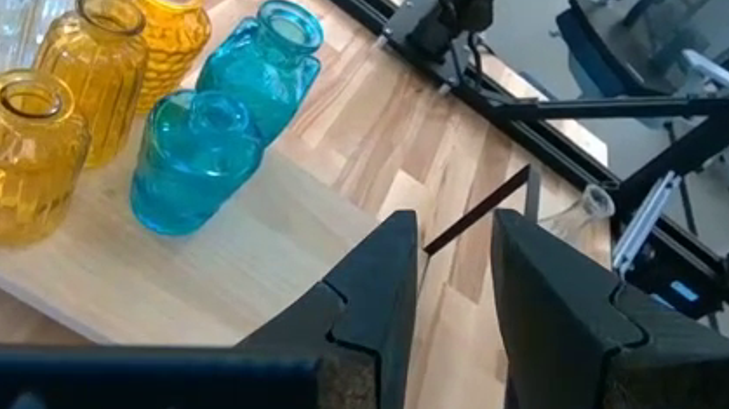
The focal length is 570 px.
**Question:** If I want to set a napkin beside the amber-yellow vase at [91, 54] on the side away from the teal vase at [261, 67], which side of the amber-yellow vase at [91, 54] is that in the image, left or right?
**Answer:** left

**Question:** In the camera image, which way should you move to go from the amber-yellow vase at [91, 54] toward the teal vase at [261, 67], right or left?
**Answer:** right

